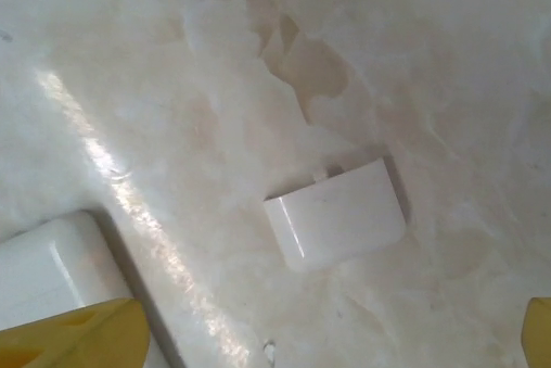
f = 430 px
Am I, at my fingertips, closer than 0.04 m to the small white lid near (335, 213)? nope
